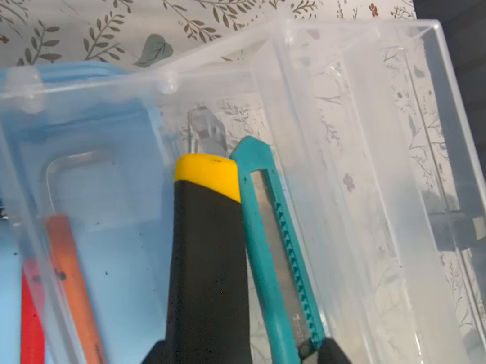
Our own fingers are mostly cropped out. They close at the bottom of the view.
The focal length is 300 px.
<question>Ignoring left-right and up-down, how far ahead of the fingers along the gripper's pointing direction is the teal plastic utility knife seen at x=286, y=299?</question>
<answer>About 4.7 centimeters.</answer>
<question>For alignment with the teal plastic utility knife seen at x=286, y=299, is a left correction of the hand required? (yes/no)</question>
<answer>No.</answer>
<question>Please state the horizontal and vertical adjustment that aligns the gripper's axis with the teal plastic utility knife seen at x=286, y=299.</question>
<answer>2.2 centimeters right, then 2.5 centimeters down.</answer>
